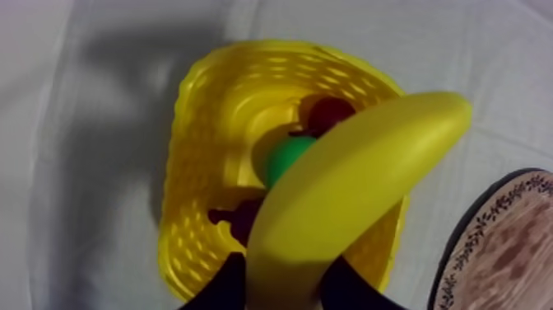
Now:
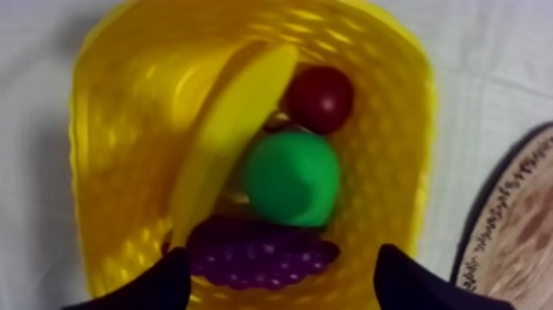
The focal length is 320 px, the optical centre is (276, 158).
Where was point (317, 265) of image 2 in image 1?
moved
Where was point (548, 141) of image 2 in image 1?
[524, 184]
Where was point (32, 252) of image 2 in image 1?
[78, 223]
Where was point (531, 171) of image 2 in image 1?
[506, 208]
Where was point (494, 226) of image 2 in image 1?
[471, 250]
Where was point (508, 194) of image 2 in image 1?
[485, 224]
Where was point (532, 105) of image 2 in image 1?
[513, 154]
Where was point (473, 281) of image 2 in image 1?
[451, 296]
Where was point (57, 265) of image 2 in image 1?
[100, 237]
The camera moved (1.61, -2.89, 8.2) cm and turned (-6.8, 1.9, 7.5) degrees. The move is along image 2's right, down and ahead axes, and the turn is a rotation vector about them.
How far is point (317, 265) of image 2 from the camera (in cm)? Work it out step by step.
Match in image 1: it moved, so can't triangulate
Depth by eye ≈ 22.0 cm
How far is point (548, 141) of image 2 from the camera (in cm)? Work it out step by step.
Match in image 1: (524, 184)
Lens distortion: too large to triangulate
Depth by eye ≈ 26.5 cm
